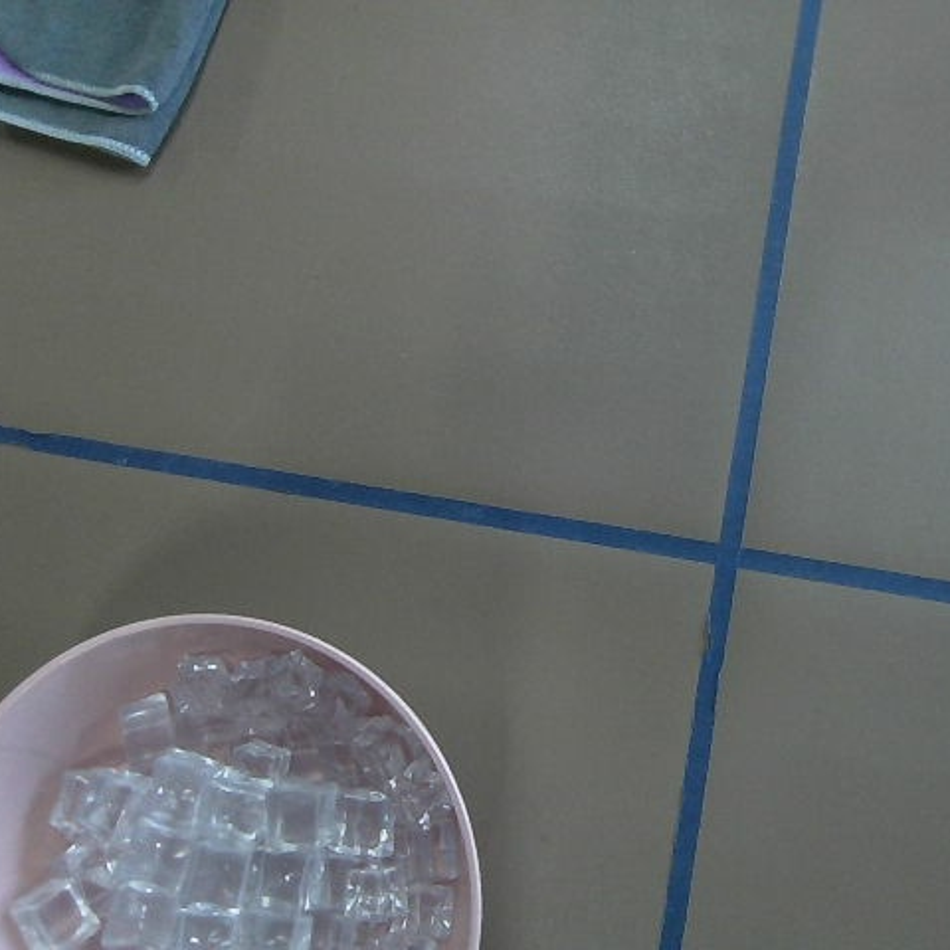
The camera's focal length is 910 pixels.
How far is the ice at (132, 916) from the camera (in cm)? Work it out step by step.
True size: about 2.6 cm
Opposite edges: (107, 916), (175, 916)
Size in pixels = 175 - 107 = 68 px
Depth = focal length * true size / size in pixels = 910 * 2.6 / 68 = 34.8 cm
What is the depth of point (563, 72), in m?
0.462
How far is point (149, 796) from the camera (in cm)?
35.9
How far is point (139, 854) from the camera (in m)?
0.356
